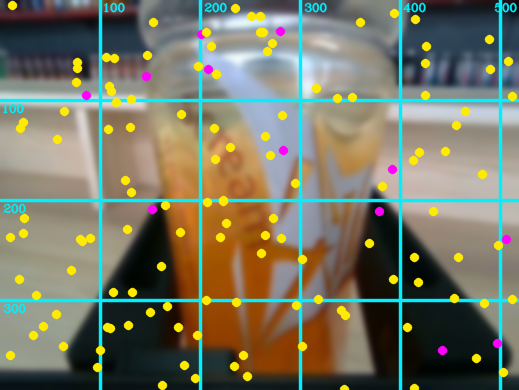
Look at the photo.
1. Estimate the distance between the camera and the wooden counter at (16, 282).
~327 millimeters.
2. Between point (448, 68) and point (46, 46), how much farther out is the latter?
~507 millimeters.
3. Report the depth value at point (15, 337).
~269 millimeters.
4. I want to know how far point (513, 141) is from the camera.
~375 millimeters.
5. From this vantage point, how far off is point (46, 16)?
~1798 millimeters.
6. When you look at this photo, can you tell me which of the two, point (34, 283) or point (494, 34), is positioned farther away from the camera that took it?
Point (494, 34).
